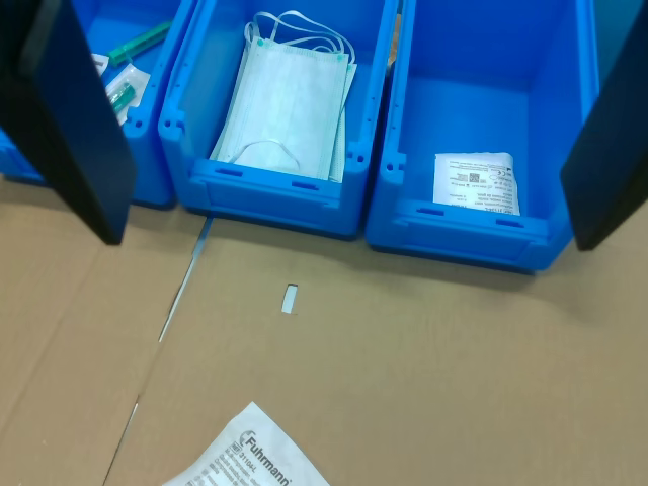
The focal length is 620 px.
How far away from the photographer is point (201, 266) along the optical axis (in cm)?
49.5

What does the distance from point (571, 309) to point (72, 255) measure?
39.4 centimetres

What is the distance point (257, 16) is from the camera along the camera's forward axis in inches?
24.24

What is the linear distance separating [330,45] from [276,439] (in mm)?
402

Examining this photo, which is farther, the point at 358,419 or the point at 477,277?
the point at 477,277

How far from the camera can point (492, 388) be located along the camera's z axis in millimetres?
449

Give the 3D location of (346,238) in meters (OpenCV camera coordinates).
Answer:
(0.017, -0.003, 0.525)

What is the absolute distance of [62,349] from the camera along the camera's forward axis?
440 mm

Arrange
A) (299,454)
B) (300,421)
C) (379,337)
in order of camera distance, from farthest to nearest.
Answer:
1. (379,337)
2. (300,421)
3. (299,454)

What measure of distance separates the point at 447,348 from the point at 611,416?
120 mm

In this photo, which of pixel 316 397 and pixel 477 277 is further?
pixel 477 277

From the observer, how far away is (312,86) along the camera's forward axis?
0.586m

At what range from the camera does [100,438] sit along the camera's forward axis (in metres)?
0.403

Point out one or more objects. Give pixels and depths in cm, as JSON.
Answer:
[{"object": "packet", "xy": [251, 457], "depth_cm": 37.0}]

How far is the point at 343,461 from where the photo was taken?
407 mm

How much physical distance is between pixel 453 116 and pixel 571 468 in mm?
326

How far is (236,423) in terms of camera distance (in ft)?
1.254

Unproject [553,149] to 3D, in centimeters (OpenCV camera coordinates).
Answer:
(18.1, -7.4, 50.4)
